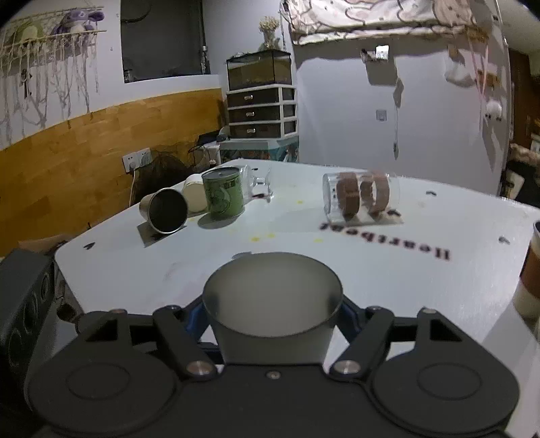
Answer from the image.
1. What's the range from the camera to the metal cup near (164, 209)? Tell me briefly.
44 cm or so.
2. need width of the green can near (222, 183)
Tell me briefly.
The green can near (222, 183): about 7 cm.
3. Please estimate how far the green can near (222, 183) lies from the metal cup near (164, 209). Answer in a sentence.
My estimate is 12 cm.
